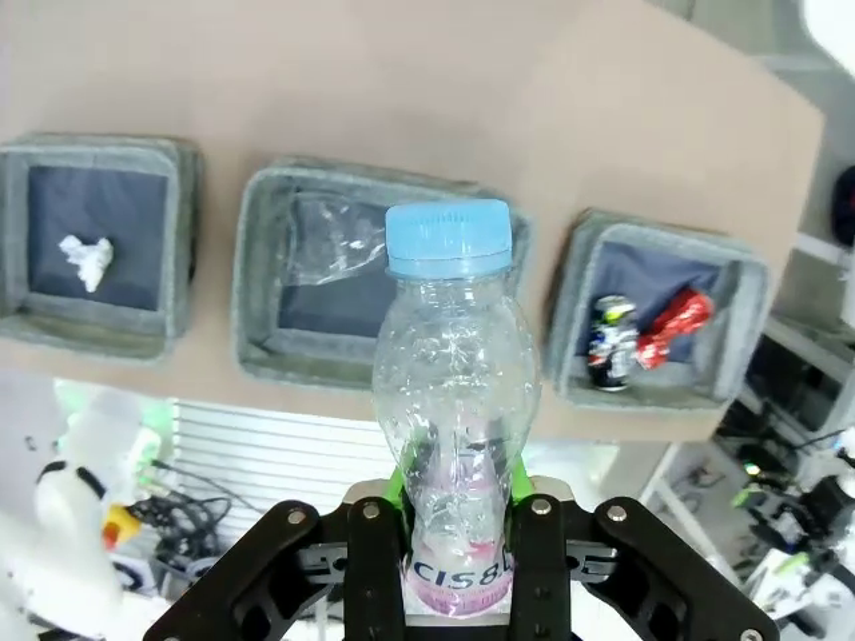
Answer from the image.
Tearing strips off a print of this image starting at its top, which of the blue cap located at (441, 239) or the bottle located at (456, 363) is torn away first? the blue cap
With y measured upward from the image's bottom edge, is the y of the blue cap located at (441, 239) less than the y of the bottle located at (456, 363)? no
